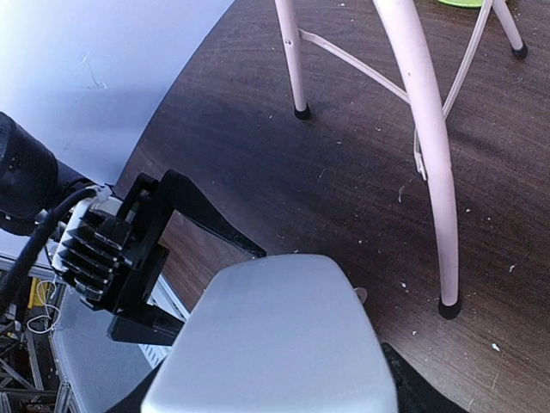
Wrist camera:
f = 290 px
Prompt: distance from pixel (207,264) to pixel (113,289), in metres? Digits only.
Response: 0.208

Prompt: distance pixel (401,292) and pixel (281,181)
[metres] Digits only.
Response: 0.190

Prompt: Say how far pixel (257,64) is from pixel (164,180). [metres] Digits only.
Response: 0.359

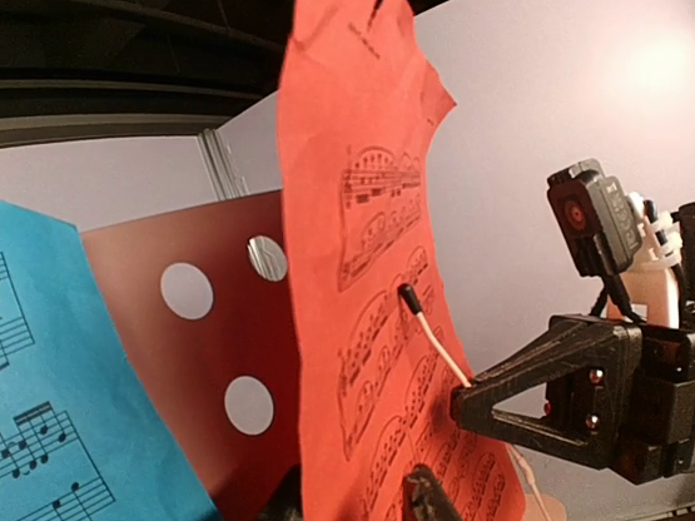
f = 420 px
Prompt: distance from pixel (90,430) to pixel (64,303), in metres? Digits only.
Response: 0.031

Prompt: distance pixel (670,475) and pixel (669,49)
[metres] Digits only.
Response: 0.577

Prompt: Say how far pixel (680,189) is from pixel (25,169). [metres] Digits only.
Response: 0.898

